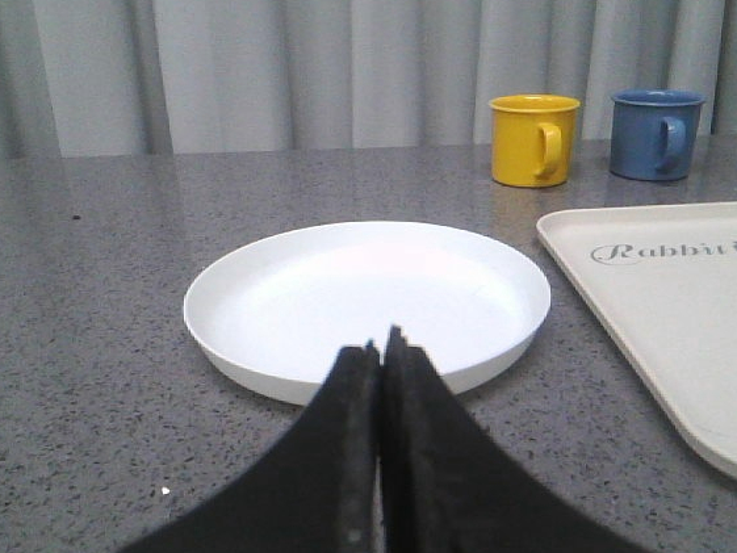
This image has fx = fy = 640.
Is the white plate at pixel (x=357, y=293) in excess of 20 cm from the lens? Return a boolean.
True
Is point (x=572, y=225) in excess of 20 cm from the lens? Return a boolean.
True
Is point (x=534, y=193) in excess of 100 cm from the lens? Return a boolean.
False
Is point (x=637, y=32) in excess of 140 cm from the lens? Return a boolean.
False
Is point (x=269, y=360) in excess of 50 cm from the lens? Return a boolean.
False
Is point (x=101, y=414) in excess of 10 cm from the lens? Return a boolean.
True
